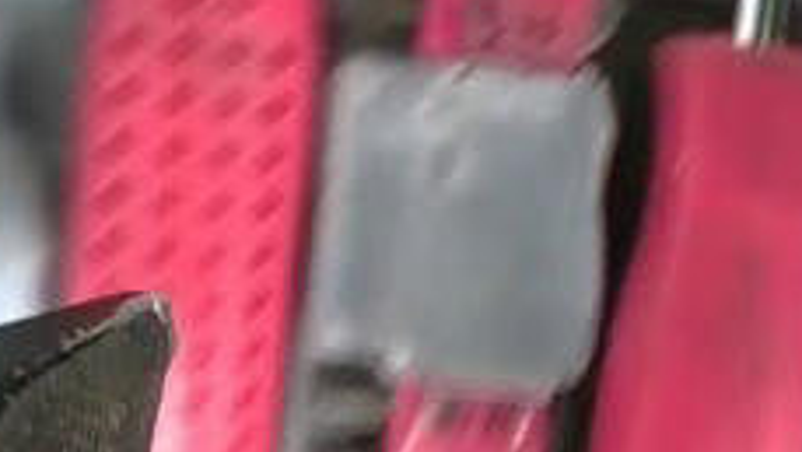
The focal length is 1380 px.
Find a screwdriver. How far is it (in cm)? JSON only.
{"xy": [201, 68], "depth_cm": 12.6}
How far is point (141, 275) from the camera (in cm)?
12.7
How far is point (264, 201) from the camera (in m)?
0.131
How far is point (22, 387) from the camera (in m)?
0.074
